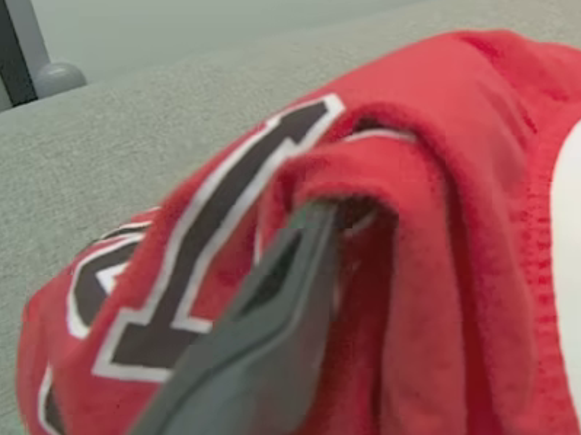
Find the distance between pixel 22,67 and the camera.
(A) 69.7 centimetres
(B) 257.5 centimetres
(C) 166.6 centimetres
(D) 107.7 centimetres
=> A
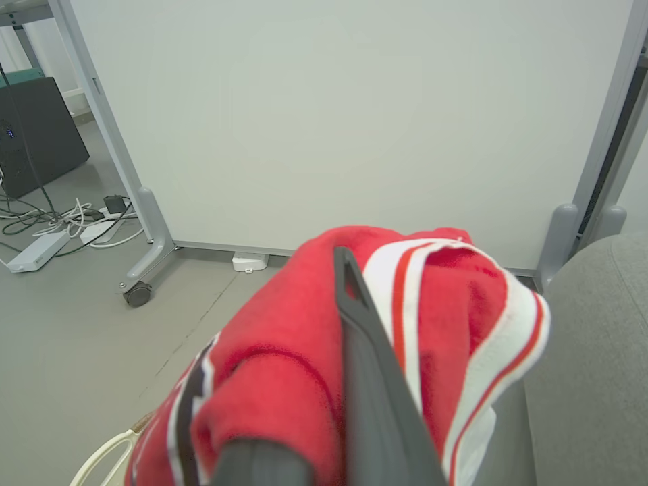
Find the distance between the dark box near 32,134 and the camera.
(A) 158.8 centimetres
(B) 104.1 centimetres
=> A
